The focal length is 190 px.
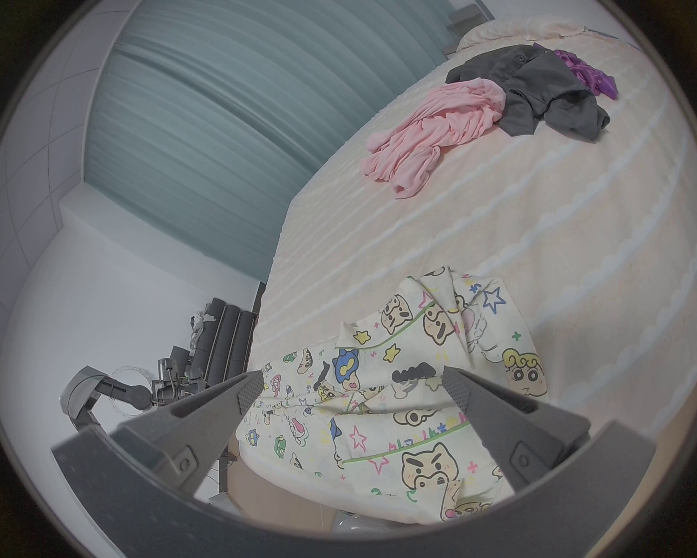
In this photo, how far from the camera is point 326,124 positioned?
3.739 ft

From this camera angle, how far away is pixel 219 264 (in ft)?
6.58

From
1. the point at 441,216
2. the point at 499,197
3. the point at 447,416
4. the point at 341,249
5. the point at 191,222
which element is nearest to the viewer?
the point at 447,416

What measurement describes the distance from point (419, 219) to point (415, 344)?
203mm

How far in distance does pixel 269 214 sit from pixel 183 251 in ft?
3.73

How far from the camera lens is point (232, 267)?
2159 mm

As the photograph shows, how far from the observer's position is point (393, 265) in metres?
0.29

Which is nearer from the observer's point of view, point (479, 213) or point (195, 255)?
point (479, 213)

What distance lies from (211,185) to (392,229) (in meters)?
1.87

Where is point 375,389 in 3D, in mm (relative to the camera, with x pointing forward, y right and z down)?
(205, 32, 132)

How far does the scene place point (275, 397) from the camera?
1.101 feet

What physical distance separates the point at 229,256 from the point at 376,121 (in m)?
2.05

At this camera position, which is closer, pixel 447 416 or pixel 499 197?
pixel 447 416

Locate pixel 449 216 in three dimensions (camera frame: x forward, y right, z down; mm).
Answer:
(245, 147, -92)

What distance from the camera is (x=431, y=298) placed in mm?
179

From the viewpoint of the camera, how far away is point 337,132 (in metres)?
1.19

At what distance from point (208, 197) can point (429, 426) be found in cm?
213.4

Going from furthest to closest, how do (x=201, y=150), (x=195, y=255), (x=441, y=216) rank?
1. (x=195, y=255)
2. (x=201, y=150)
3. (x=441, y=216)

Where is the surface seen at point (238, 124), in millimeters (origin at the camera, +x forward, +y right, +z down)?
(1044, -838, -1178)

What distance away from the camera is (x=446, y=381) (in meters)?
0.09

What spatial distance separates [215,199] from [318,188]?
52.27 inches

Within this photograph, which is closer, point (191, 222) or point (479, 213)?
point (479, 213)

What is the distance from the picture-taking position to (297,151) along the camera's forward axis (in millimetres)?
1288
